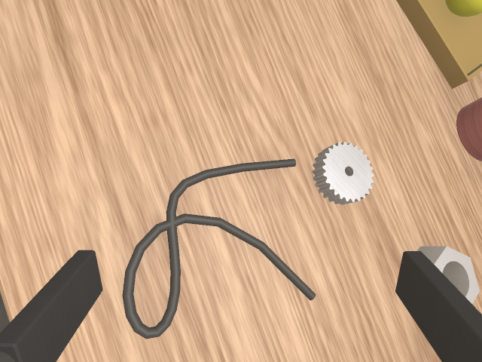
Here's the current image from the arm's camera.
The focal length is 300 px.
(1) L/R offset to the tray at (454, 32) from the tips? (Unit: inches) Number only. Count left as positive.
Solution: -7.6
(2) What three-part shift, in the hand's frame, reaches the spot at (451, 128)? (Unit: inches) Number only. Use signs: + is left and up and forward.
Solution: (-6.9, +0.7, +6.9)
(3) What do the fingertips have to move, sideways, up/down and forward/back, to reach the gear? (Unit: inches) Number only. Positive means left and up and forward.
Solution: (-2.2, +0.0, +3.8)
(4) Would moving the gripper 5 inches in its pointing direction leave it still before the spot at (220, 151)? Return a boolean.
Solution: False
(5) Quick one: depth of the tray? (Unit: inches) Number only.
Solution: 11.3
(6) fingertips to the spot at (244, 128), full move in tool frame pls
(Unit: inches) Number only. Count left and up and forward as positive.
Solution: (+0.1, +1.2, +4.1)
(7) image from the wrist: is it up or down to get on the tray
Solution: up
